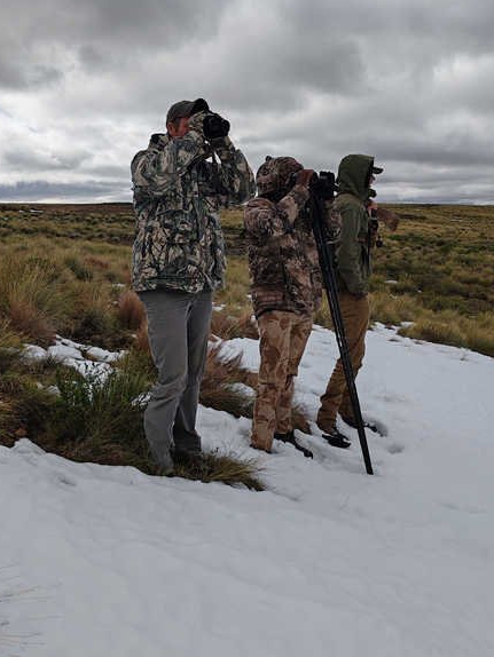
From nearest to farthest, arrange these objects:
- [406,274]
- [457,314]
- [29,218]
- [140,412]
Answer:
1. [140,412]
2. [457,314]
3. [406,274]
4. [29,218]

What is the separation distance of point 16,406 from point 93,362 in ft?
4.92

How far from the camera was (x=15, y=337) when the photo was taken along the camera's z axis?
459cm

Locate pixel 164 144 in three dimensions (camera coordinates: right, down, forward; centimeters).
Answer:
(-46, -103, 283)

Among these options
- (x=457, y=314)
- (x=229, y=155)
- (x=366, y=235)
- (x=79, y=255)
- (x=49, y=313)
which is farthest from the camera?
(x=457, y=314)

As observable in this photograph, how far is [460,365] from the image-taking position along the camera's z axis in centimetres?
830

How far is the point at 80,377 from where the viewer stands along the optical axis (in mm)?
3681

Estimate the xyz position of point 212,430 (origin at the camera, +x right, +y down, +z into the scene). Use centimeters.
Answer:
(-28, 83, 424)

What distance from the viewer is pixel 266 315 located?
3.84m

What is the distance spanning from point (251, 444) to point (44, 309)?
3100 mm

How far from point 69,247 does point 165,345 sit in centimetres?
1211

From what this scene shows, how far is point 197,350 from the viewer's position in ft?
10.6

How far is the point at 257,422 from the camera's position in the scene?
13.4 ft

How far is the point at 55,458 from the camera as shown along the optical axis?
309 centimetres

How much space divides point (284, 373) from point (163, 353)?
1.26 m

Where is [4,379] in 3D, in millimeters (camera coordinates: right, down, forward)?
(-1821, 382, 3820)

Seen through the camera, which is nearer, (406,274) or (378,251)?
(406,274)

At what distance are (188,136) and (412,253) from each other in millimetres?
25080

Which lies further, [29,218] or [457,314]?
[29,218]

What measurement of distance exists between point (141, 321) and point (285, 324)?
3282 millimetres

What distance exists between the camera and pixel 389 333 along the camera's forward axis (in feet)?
33.1

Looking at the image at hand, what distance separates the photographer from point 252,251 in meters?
3.88
